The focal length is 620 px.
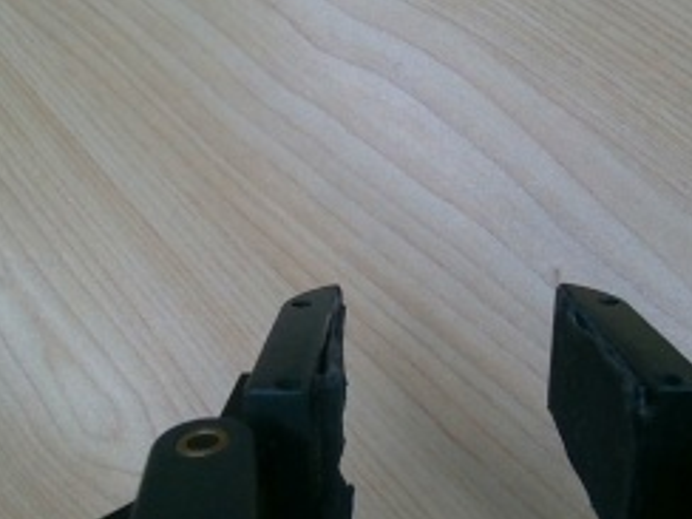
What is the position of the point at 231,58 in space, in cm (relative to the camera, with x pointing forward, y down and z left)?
(18.7, -5.9, 3.3)

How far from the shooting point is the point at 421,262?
0.159 meters

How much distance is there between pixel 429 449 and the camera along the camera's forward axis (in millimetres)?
142

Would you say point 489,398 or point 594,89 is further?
point 594,89

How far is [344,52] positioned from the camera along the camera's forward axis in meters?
0.183

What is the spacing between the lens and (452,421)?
0.144 meters

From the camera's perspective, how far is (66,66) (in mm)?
193

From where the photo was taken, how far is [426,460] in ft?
0.465

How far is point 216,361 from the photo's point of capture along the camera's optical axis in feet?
0.513

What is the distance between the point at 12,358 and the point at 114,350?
0.027 metres

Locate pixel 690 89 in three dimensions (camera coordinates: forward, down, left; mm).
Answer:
(165, -47, -95)

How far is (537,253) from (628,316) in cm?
7.3

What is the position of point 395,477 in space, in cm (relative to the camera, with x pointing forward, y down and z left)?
(14.1, 5.1, -1.2)

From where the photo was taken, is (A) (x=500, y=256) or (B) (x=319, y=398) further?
(A) (x=500, y=256)

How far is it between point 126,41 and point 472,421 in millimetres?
150

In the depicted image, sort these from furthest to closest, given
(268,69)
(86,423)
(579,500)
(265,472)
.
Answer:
1. (268,69)
2. (86,423)
3. (579,500)
4. (265,472)

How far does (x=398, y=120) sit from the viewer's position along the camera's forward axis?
6.83 inches

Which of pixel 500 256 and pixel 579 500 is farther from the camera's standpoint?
pixel 500 256

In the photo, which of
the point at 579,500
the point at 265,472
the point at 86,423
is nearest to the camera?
the point at 265,472

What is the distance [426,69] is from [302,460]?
135 millimetres

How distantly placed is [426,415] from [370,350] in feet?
0.070

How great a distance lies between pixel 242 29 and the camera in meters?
0.190

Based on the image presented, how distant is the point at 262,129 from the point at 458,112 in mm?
55
